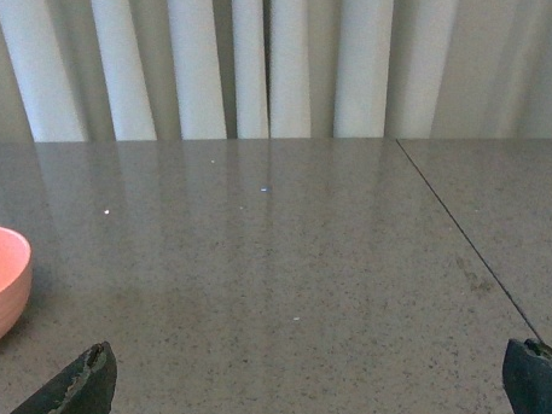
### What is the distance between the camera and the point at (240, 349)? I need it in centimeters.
Close to 32.9 cm.

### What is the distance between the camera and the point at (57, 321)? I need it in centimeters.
Close to 35.3 cm.

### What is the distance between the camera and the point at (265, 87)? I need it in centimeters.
Close to 71.8 cm.

